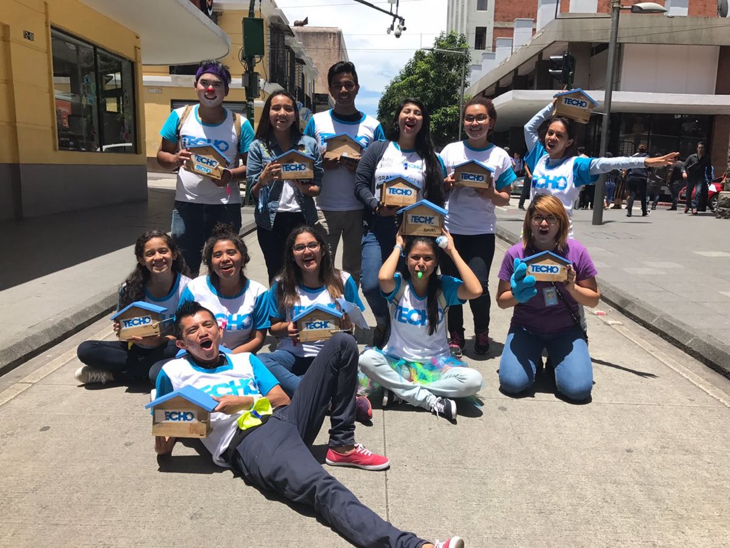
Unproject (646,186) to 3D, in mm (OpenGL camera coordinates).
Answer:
(7903, 2464, -16500)

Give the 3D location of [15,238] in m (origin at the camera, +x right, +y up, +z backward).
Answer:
(-5.08, 0.52, -8.56)

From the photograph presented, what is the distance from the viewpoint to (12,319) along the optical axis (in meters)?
4.98

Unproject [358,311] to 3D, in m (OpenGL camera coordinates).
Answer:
(-0.04, -0.24, -3.82)

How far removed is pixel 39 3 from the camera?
10523 millimetres

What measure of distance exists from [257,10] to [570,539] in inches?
1117

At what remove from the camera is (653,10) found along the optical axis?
23.5m

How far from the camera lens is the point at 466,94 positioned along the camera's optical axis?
39.1 metres

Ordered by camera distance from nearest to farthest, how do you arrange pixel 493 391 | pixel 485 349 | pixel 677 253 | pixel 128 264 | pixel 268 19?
pixel 493 391, pixel 485 349, pixel 128 264, pixel 677 253, pixel 268 19

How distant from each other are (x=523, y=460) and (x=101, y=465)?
2190mm

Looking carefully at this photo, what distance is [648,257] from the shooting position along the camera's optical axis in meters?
9.05

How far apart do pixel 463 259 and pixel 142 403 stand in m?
2.59

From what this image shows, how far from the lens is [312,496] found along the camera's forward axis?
254 centimetres

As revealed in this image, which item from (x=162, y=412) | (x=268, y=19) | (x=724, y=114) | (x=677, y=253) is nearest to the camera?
(x=162, y=412)

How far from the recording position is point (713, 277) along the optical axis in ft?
24.8

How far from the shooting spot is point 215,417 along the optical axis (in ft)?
9.50

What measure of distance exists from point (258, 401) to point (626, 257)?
7.62 metres

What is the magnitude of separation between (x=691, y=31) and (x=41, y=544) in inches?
1013

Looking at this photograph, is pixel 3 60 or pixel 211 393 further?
pixel 3 60

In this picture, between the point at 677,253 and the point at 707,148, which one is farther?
the point at 707,148

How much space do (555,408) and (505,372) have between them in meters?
0.40

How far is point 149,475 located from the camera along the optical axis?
2.92 m
